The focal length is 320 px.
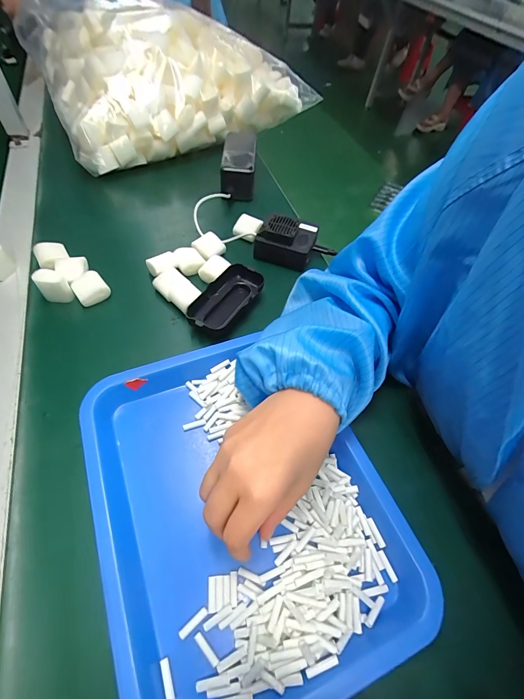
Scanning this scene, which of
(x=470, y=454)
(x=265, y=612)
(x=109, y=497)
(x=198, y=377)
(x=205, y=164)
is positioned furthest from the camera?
(x=205, y=164)

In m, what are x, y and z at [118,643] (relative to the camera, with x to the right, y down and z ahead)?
(-0.100, 0.206, 0.205)

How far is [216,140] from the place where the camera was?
2.055 feet

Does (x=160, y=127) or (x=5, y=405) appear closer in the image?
(x=5, y=405)

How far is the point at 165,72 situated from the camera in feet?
1.786

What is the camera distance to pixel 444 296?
266mm

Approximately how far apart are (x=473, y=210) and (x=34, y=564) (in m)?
0.413

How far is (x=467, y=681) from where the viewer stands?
8.66 inches

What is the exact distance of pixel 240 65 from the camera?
0.576 metres

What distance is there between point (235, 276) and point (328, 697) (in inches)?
15.52

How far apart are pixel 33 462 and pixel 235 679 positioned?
23.2cm

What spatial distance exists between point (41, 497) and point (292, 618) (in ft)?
0.742

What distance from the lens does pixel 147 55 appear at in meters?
0.535

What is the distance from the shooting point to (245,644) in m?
0.207

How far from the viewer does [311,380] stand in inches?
8.81

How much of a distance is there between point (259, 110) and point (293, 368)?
0.603 metres

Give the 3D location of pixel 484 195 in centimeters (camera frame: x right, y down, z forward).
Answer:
(14.2, -9.8, 21.3)

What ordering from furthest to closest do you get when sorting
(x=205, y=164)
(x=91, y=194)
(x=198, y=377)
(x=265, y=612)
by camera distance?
(x=205, y=164), (x=91, y=194), (x=198, y=377), (x=265, y=612)

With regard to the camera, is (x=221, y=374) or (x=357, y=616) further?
(x=221, y=374)

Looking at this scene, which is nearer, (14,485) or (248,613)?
(248,613)

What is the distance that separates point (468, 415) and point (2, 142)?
0.890 metres

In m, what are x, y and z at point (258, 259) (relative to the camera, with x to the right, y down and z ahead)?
(-0.006, -0.128, 0.464)

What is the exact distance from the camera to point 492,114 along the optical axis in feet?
0.674
